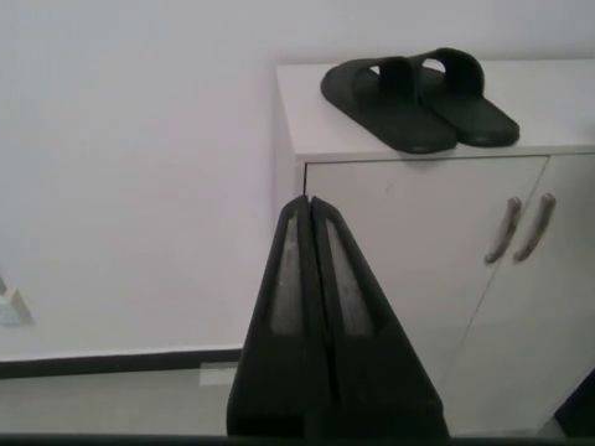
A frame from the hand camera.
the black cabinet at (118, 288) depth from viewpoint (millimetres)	not in the image
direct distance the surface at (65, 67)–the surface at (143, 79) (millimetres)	103
